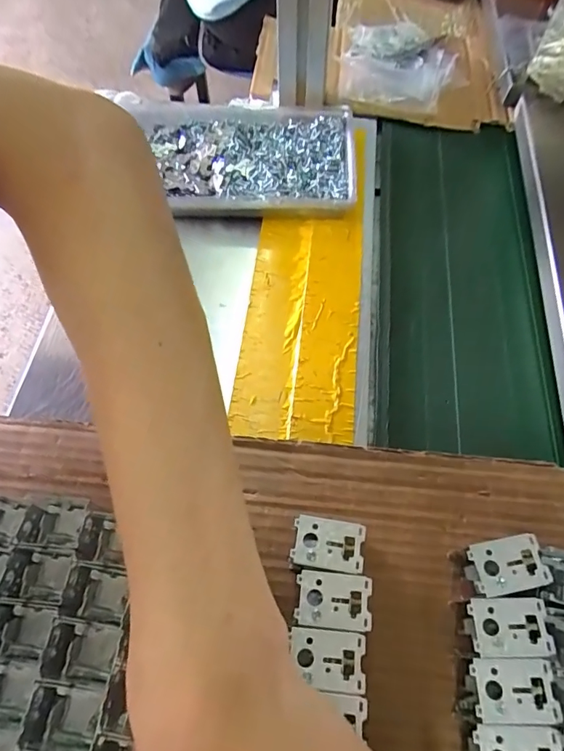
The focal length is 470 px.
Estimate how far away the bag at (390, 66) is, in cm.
47.6
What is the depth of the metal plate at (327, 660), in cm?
19.7
